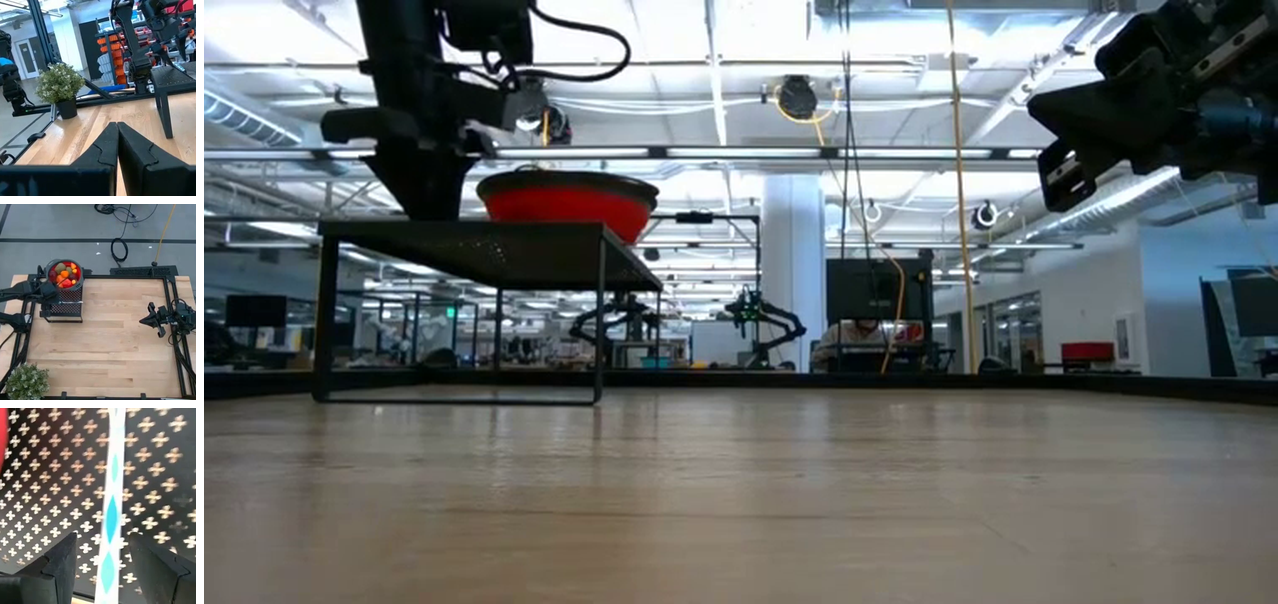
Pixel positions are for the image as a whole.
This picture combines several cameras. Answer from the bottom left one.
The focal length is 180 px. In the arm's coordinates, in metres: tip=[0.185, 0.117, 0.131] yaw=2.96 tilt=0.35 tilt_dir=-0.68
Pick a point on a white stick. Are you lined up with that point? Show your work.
White stick: pixel (108, 555)
Spot straight below the gripper: (103, 537)
Gap right in the image ≈ 0.003 m
Gap up in the image ≈ -0.012 m
Image right, in the arm's axes = (cos(yaw), sin(yaw)) = (cos(2.96), sin(2.96)) = (-0.984, 0.181)
Image up, in the arm's axes = (-sin(yaw), cos(yaw)) = (-0.181, -0.984)
Move = gap right × image right + gap up × image up = 0.003 × (-0.984, 0.181) + (-0.012) × (-0.181, -0.984) = (-0.001, 0.012) m
Goal = tip + move = (0.185, 0.117) + (-0.001, 0.012) = (0.184, 0.129) m
Length of the move = √((-0.001)² + 0.012²) = 0.012 m
Lined up (within 0.02 m)? 0.012 < 0.02, so yes
